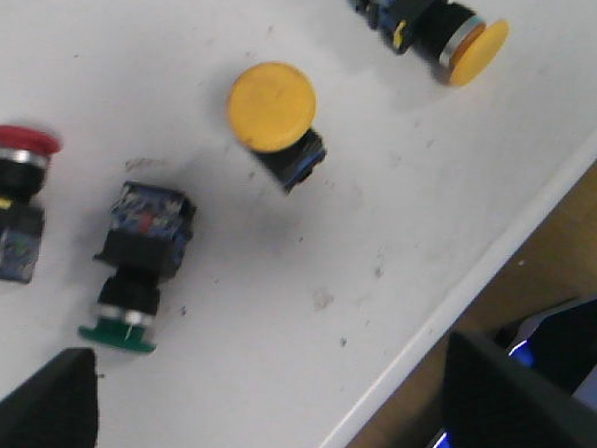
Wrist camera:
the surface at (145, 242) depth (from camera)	25.1 centimetres
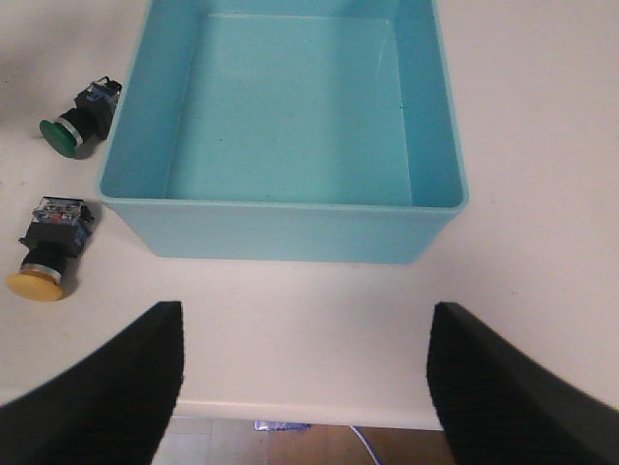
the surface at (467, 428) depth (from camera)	9.4 centimetres
